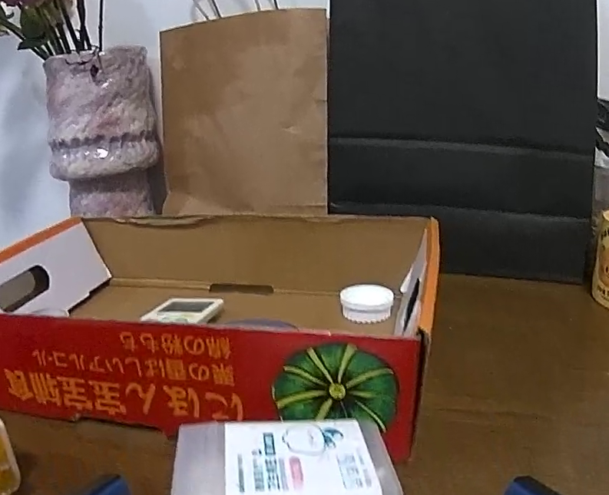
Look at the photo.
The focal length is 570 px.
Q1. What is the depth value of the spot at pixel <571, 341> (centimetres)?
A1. 39.1 cm

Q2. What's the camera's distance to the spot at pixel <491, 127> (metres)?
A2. 0.503 m

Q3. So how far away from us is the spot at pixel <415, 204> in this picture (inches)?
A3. 21.2 in

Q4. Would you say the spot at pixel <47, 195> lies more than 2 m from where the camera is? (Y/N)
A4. N

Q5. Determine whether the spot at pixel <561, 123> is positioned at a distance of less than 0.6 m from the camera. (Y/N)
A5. Y

